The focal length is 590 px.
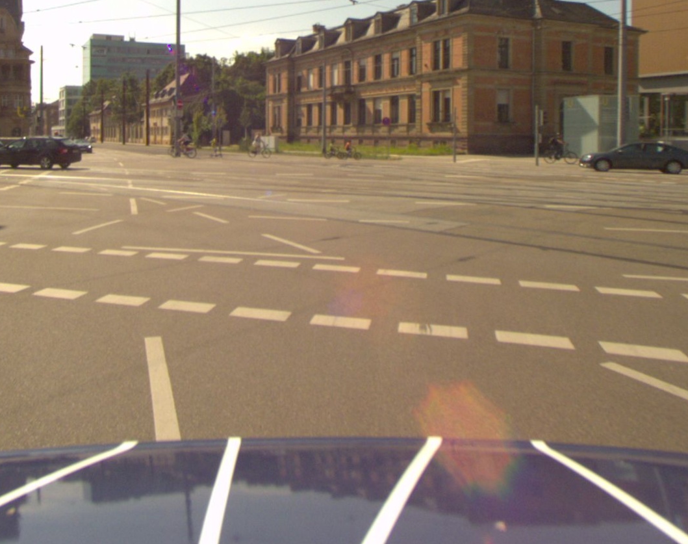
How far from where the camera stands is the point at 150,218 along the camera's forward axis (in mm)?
11010

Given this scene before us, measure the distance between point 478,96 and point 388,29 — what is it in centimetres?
1366

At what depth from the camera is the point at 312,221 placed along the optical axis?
1126 cm

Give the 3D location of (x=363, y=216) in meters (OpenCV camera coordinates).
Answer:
(0.31, -1.16, 12.38)

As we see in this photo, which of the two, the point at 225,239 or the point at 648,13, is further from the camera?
the point at 648,13

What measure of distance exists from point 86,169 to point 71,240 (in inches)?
739

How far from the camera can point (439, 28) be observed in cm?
4742

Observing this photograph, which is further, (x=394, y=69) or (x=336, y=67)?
(x=336, y=67)

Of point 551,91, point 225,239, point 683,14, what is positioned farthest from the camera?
point 683,14

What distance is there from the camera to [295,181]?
2037 cm

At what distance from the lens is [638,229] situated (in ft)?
37.8

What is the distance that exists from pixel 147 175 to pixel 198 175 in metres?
2.05

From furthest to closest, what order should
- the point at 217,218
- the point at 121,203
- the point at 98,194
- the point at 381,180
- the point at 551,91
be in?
1. the point at 551,91
2. the point at 381,180
3. the point at 98,194
4. the point at 121,203
5. the point at 217,218

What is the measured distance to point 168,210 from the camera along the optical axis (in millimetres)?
12378

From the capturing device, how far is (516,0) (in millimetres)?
49397

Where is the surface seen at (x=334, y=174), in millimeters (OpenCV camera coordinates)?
(-493, -3771, 23161)

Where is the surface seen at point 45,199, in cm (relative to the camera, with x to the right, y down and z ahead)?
(-738, -165, 1355)

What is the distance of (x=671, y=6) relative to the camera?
6067 cm

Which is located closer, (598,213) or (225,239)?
(225,239)

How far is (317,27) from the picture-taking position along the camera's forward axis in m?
69.9

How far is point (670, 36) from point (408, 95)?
92.7 ft

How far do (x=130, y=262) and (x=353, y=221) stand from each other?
505 centimetres

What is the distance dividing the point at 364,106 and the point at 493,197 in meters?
45.7
